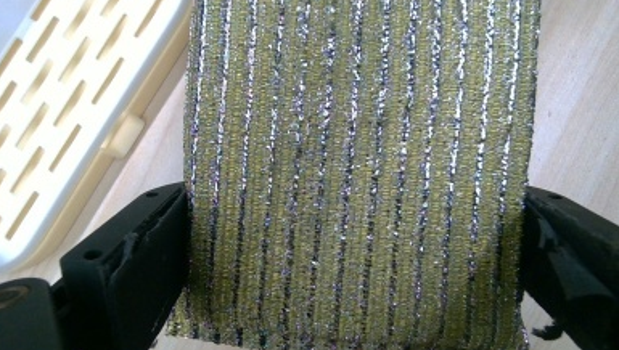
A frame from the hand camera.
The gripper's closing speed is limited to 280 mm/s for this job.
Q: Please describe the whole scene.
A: A yellow-green pad with sparkly silver and dark stripes fills the middle of the view, with black gripper fingers on either side of it. A cream plastic piece with rows of slots lies at the upper left. Everything is over a pale surface that looks like wood.
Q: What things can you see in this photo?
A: A glittery striped scrubbing pad or cloth, a cream slotted plastic item, black gripper fingers and a light wood-look surface.
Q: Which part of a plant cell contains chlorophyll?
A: The chloroplast
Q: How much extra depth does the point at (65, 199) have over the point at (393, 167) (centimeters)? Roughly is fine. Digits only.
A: 6
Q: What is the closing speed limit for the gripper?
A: 280 mm/s
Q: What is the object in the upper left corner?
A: A cream plastic piece with slots
